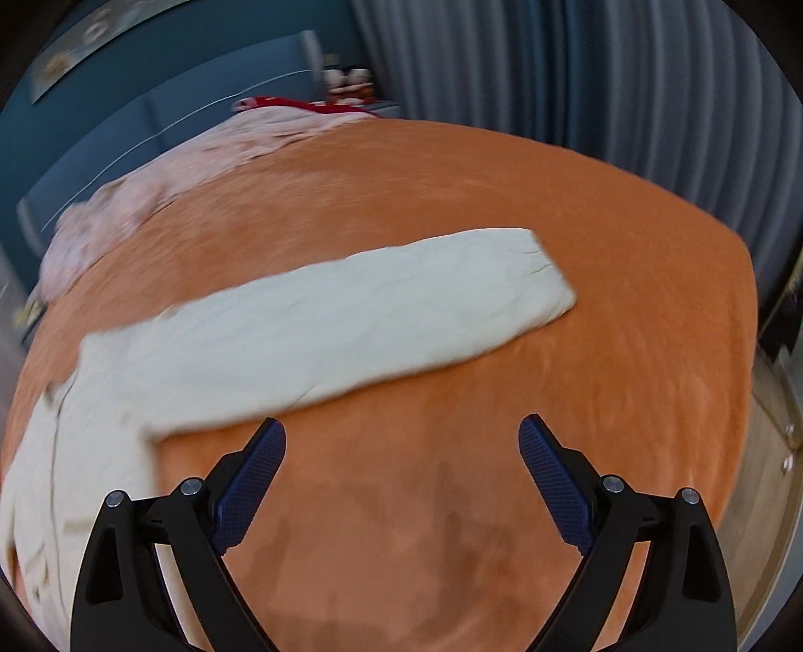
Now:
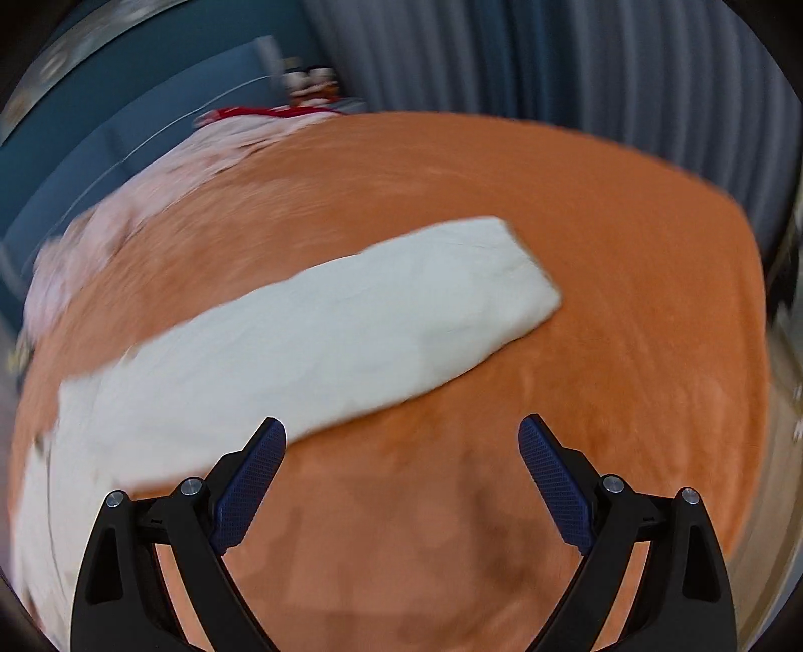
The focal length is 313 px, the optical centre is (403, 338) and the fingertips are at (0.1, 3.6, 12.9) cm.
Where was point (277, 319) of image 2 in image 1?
[330, 291]
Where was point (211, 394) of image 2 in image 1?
[259, 351]
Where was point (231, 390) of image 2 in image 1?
[281, 348]
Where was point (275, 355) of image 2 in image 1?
[328, 321]
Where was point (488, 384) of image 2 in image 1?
[513, 360]
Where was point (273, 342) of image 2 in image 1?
[326, 309]
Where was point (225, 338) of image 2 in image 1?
[276, 303]
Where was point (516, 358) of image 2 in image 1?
[537, 342]
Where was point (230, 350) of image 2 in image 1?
[282, 313]
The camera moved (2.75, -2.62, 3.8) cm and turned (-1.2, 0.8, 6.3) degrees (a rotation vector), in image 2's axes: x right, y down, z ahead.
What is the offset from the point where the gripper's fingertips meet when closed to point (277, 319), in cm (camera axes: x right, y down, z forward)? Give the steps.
Match in image 1: (330, 291)
Lens distortion: too large to triangulate
Depth by eye ≈ 24.3 cm
Right of the camera ≈ -10.4 cm
Down from the camera ≈ -1.6 cm
From the fingertips = (right, down, depth) - fingertips = (-10.4, -1.6, 24.3) - (0.1, 3.6, 12.9) = (-10.5, -5.2, 11.4) cm
Would closing now pinch that exact spot? no
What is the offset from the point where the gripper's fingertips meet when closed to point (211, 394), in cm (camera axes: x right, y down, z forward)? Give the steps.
Match in image 1: (259, 351)
Lens distortion: too large to triangulate
Depth by eye ≈ 20.3 cm
Right of the camera ≈ -14.7 cm
Down from the camera ≈ 4.3 cm
From the fingertips = (right, down, depth) - fingertips = (-14.7, 4.3, 20.3) - (0.1, 3.6, 12.9) = (-14.8, 0.7, 7.4) cm
Would closing now pinch that exact spot? no
